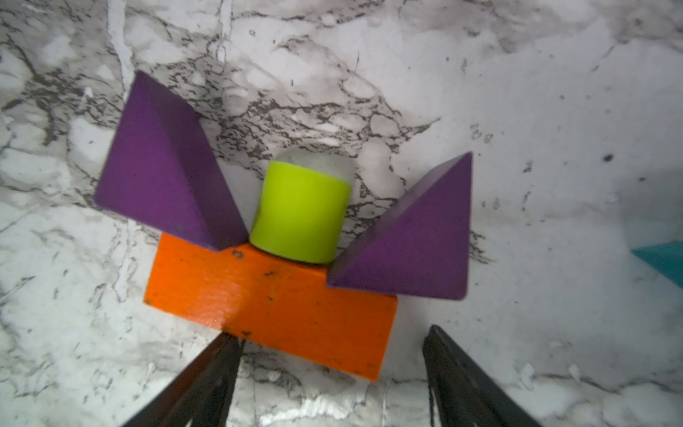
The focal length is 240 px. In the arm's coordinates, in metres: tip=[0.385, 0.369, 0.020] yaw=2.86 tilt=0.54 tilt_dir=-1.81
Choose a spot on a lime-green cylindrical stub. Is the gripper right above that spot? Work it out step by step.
Lime-green cylindrical stub: at (301, 214)
Going straight down, the gripper lands at: (336, 346)
Error right in the image ≈ -0.012 m
Error up in the image ≈ 0.048 m
Image right, in the arm's axes = (cos(yaw), sin(yaw)) = (cos(2.86), sin(2.86)) = (-0.961, 0.278)
Image up, in the arm's axes = (-sin(yaw), cos(yaw)) = (-0.278, -0.961)
Move = error right × image right + error up × image up = -0.012 × (-0.961, 0.278) + 0.048 × (-0.278, -0.961) = (-0.002, -0.049) m
New position = tip + move = (0.385, 0.369) + (-0.002, -0.049) = (0.383, 0.320) m
Length of the move = √((-0.002)² + (-0.049)²) = 0.049 m
Lined up (within 0.02 m)? 0.049 ≥ 0.02, so no
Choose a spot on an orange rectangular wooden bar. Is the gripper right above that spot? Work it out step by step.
Orange rectangular wooden bar: at (269, 306)
Going straight down, the gripper lands at: (336, 346)
Error right in the image ≈ -0.024 m
Error up in the image ≈ 0.017 m
Image right, in the arm's axes = (cos(yaw), sin(yaw)) = (cos(2.86), sin(2.86)) = (-0.961, 0.278)
Image up, in the arm's axes = (-sin(yaw), cos(yaw)) = (-0.278, -0.961)
Move = error right × image right + error up × image up = -0.024 × (-0.961, 0.278) + 0.017 × (-0.278, -0.961) = (0.018, -0.023) m
New position = tip + move = (0.385, 0.369) + (0.018, -0.023) = (0.403, 0.346) m
Length of the move = √(0.018² + (-0.023)²) = 0.029 m
Lined up (within 0.02 m)? 0.029 ≥ 0.02, so no
